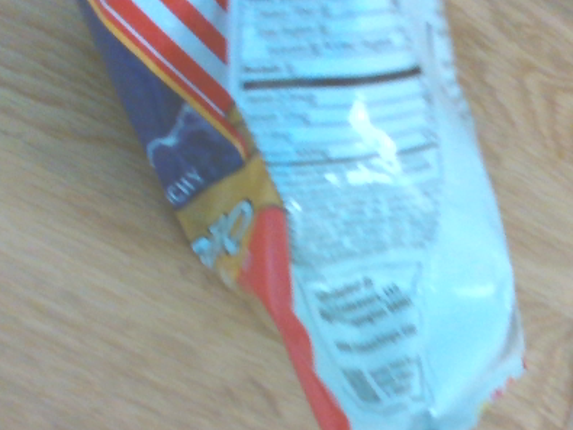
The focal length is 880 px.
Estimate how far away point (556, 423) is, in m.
0.297
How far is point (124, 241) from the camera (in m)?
0.235
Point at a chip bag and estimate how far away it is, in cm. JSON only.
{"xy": [343, 234], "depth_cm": 20.5}
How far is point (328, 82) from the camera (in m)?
0.201
